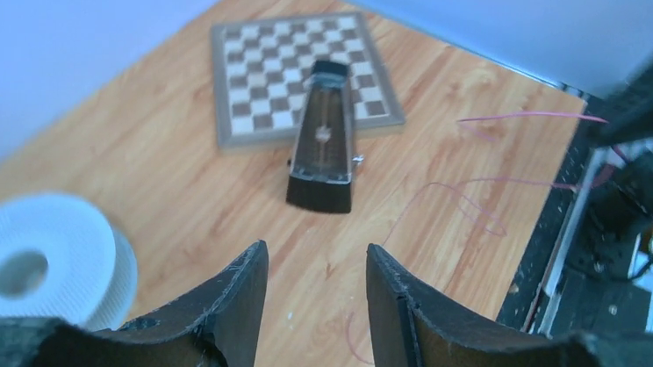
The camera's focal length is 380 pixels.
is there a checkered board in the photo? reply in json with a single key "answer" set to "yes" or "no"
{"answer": "yes"}
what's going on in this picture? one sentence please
a black two-fingered gripper hovers over a wooden table holding a checkered board, a tapered black object, a white roll and some thin pink cord.
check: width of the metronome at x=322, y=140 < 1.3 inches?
No.
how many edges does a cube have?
a cube has 12 edges.
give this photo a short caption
gripper above a wooden tabletop
